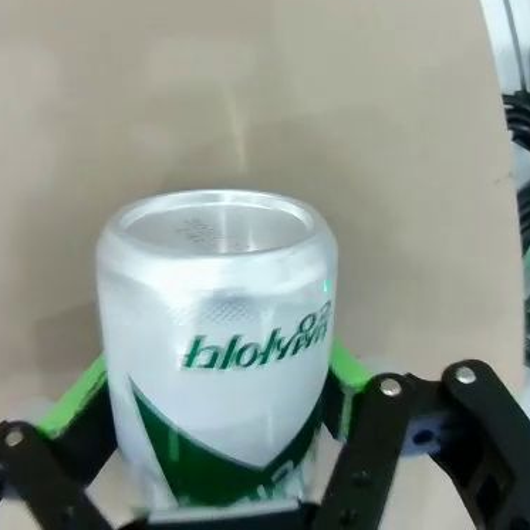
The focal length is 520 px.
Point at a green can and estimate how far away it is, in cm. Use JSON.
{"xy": [218, 345], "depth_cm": 8.6}
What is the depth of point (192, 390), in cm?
8.8
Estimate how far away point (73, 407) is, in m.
0.109
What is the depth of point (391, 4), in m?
0.125
